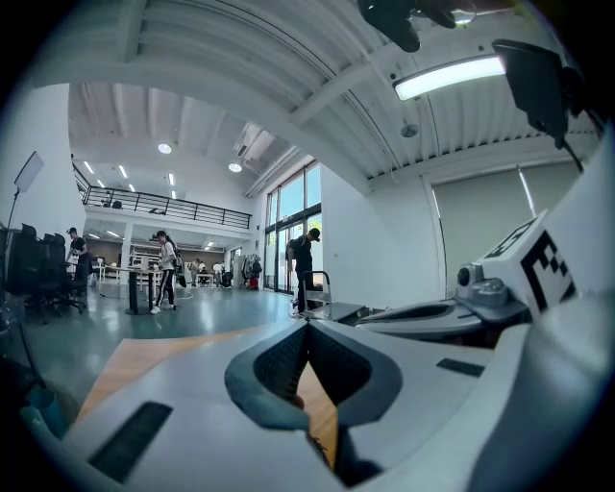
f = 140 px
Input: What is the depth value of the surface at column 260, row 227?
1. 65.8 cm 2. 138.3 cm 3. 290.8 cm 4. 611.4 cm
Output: 4
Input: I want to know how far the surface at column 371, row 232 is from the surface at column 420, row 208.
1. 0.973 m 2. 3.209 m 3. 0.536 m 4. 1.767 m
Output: 1
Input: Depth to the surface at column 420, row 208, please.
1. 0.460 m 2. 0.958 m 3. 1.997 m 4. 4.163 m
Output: 3
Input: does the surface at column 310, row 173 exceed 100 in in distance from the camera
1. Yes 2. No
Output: 1
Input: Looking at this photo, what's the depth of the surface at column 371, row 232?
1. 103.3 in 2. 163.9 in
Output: 1
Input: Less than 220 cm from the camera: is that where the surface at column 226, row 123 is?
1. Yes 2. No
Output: 2
